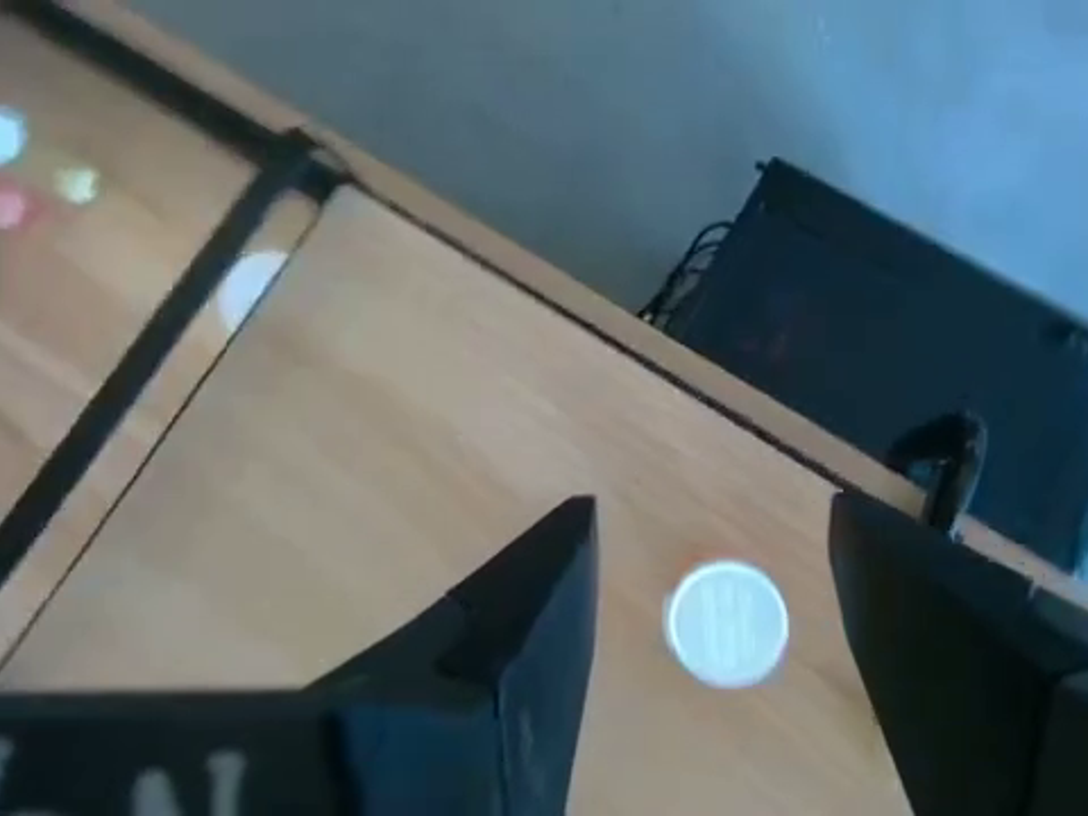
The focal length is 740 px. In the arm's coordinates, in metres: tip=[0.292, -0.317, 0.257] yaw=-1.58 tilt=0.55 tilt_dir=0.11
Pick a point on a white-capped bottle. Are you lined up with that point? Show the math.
White-capped bottle: at (728, 624)
Going straight down, the gripper lands at: (705, 541)
Error right in the picture ≈ 0.007 m
Error up in the picture ≈ -0.024 m
Picture right, in the arm's axes = (cos(yaw), sin(yaw)) = (cos(-1.58), sin(-1.58)) = (-0.009, -1.000)
Picture up, in the arm's axes = (-sin(yaw), cos(yaw)) = (1.000, -0.009)
Move = error right · picture right + error up · picture up = 0.007 · (-0.009, -1.000) + (-0.024) · (1.000, -0.009) = (-0.024, -0.007) m
Goal = tip + move = (0.292, -0.317) + (-0.024, -0.007) = (0.268, -0.324) m
Distance to move = √((-0.024)² + (-0.007)²) = 0.025 m
Lined up (within 0.02 m)? 0.025 ≥ 0.02, so no
